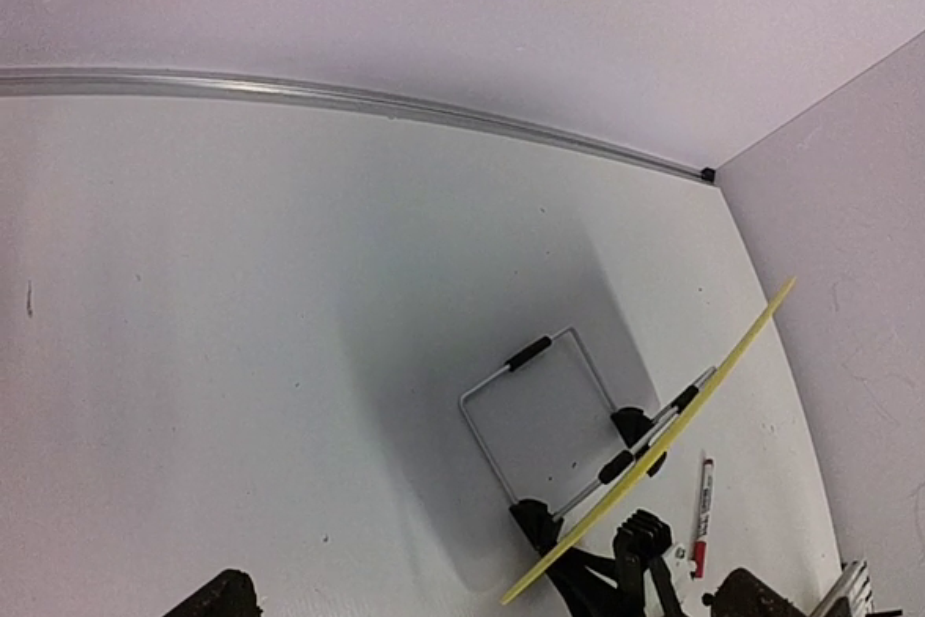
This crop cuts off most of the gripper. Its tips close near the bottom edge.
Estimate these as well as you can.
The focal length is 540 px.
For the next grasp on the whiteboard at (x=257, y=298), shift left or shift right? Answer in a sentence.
Compared with the jaws, the whiteboard is off to the left.

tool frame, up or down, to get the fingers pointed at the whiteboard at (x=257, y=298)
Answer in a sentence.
For pointing at the whiteboard at (x=257, y=298), the required vertical shift in the end effector's frame is down.

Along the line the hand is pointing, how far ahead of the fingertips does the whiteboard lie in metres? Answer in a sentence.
The forward offset of the whiteboard from the gripper's fingertips along the gripper's axis is 0.277 m.

